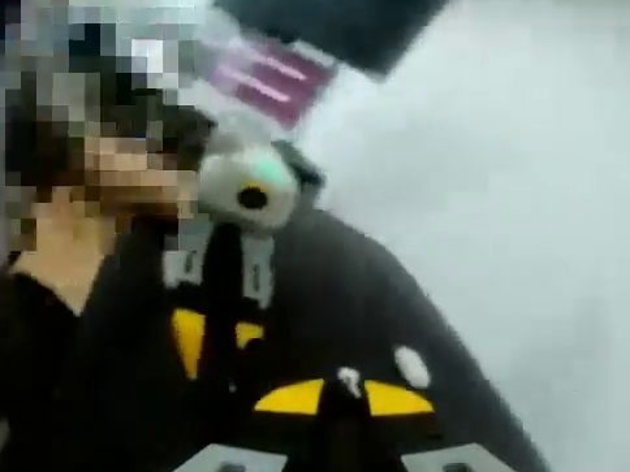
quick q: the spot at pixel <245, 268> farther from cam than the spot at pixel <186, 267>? yes
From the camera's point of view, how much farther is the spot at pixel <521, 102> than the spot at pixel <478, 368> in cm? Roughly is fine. 14 centimetres
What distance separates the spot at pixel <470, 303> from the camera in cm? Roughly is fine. 60 centimetres
